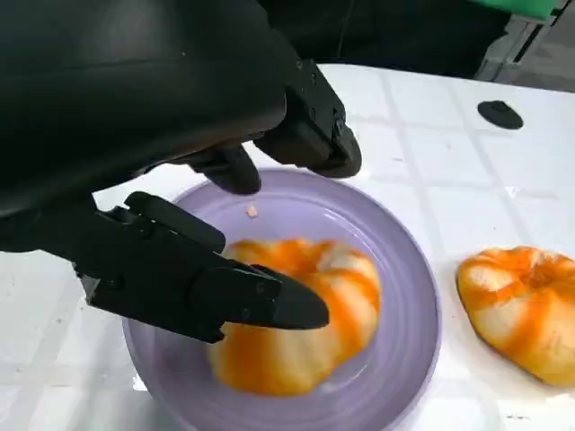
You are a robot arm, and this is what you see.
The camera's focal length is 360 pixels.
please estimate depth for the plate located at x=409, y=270 24.9 cm.
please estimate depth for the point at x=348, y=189 27.6 cm.
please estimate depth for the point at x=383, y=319 23.6 cm.
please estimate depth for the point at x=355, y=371 21.4 cm.
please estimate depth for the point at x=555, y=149 41.0 cm.
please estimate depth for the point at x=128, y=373 20.0 cm.
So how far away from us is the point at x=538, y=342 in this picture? 21.2 cm.
